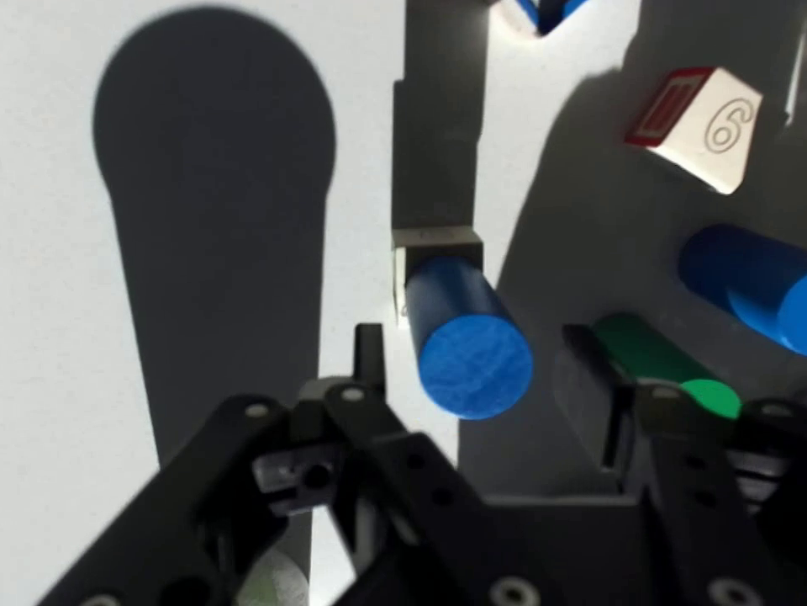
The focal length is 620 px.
Quick one: is the red-and-white cube at (706, 126) under 7 cm wide? (yes/no) -> Yes.
Quick one: depth of the pale cube at (438, 238)? In cm, please. Round it. Leave out the unit. -> 22
What's the camera's distance to the blue cylinder at (476, 362)? In cm, please. Round it. Leave out the unit. -> 17
How far away does the green cylinder at (656, 358) sit from the point where this was shot? In cm, please. Round it. Leave out the unit. -> 21
